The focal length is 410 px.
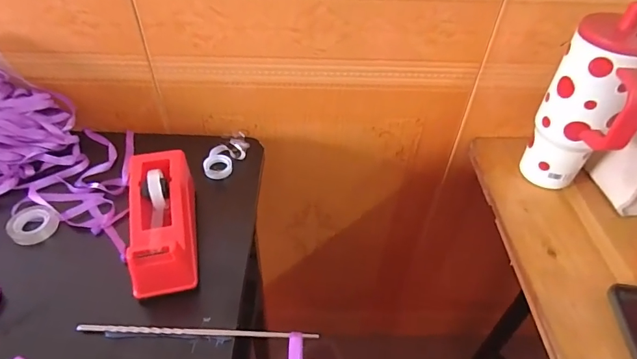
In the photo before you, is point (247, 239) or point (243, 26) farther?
point (243, 26)

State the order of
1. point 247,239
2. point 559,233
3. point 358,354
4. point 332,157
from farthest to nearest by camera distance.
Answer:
point 358,354, point 332,157, point 559,233, point 247,239

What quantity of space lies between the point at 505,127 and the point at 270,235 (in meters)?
0.475

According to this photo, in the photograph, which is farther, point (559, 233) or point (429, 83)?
point (429, 83)

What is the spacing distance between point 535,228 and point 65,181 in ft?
1.977

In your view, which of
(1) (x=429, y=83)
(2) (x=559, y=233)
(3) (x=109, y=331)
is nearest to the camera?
(3) (x=109, y=331)

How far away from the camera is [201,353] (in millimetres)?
374

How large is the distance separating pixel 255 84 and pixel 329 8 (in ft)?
0.513

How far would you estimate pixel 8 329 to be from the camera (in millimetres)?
389

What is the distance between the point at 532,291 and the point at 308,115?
1.249 ft

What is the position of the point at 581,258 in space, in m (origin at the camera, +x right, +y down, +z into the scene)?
(0.315, 0.095, 0.489)

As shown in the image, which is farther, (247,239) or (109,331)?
(247,239)

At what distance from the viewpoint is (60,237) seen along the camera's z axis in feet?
1.554

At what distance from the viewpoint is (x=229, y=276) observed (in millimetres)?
433

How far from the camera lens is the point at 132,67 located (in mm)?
558

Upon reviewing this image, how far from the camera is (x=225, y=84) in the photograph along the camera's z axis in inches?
23.25

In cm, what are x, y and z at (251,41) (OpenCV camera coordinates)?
(-8.9, -18.2, 54.1)

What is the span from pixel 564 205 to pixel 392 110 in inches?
10.60

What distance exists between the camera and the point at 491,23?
52.2cm

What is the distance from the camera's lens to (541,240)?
0.506m

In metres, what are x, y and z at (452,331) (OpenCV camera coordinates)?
(0.385, 0.435, 1.171)

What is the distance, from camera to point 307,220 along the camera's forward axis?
77.4 centimetres

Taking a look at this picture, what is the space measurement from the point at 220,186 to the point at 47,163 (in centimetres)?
22.7
